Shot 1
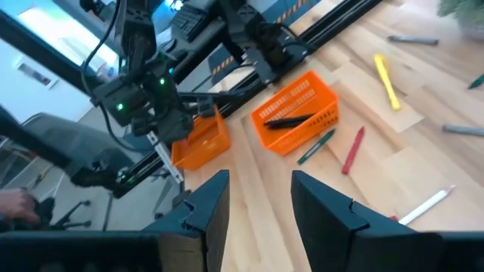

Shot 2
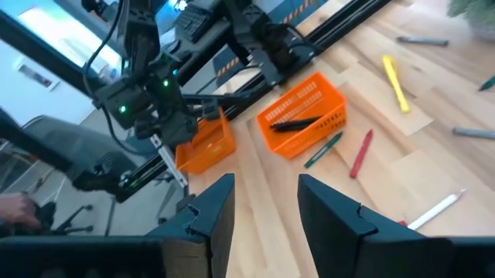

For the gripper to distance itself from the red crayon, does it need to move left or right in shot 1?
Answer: Left
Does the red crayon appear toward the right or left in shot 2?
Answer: Right
